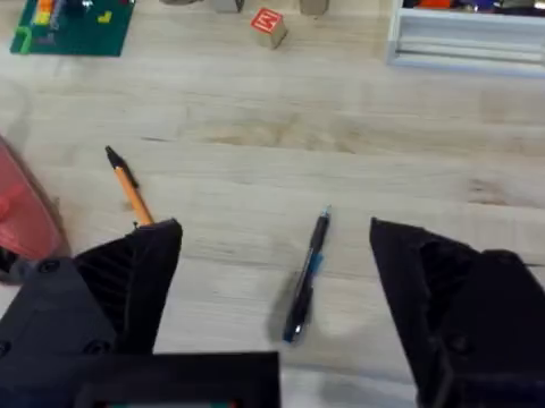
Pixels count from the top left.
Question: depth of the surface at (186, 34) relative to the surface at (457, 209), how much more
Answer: around 11.0 centimeters

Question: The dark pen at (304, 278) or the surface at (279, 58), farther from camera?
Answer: the surface at (279, 58)

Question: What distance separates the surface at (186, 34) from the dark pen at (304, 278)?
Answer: around 34.3 centimeters

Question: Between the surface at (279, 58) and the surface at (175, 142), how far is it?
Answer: around 16.1 centimeters

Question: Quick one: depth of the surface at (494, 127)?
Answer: around 43.6 centimeters

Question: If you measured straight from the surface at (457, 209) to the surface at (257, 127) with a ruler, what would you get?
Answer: around 23.1 centimeters

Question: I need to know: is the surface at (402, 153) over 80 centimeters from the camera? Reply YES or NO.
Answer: NO

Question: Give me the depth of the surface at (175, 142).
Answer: around 48.4 centimeters

